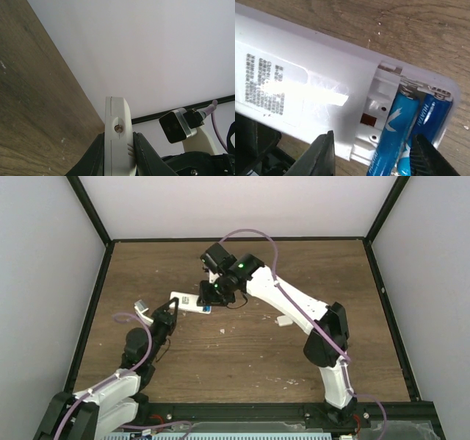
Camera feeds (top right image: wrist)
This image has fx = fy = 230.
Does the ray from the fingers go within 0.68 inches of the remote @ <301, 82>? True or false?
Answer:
False
